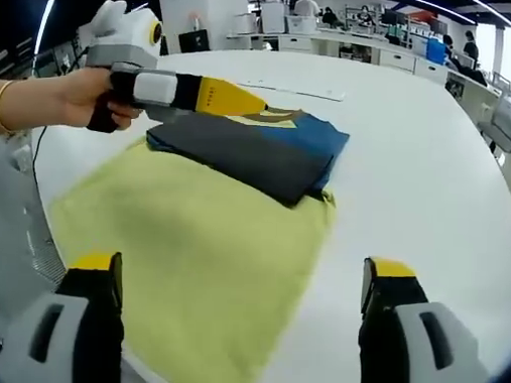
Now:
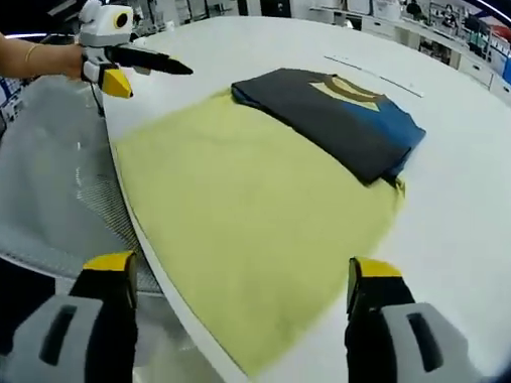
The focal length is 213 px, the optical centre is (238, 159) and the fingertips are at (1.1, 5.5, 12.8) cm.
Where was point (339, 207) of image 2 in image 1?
[264, 236]
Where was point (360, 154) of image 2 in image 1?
[279, 177]
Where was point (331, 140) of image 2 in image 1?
[247, 169]
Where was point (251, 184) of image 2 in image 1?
[173, 232]
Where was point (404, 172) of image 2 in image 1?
[330, 183]
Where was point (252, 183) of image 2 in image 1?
[174, 231]
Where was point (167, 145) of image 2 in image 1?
[93, 204]
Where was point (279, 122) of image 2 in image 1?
[194, 162]
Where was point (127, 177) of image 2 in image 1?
[62, 241]
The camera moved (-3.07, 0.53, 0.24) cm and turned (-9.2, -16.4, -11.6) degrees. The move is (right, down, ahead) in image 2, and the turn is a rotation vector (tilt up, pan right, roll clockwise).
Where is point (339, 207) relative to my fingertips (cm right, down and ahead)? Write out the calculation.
Same point in image 1: (264, 236)
Lens distortion: too large to triangulate
Depth by eye ≈ 19.4 cm
Right of the camera ≈ 10.2 cm
Down from the camera ≈ 4.8 cm
Offset = (right, down, depth) − fingertips = (10.2, 4.8, 19.4) − (1.1, 5.5, 12.8) = (9.1, -0.7, 6.6) cm
Between the fingers? no
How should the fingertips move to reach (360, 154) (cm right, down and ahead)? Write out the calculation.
Same point in image 1: (279, 177)
Lens distortion: too large to triangulate
Depth by eye ≈ 23.3 cm
Right of the camera ≈ 15.1 cm
Down from the camera ≈ -0.6 cm
Offset = (right, down, depth) − fingertips = (15.1, -0.6, 23.3) − (1.1, 5.5, 12.8) = (14.0, -6.1, 10.5) cm
Between the fingers? no
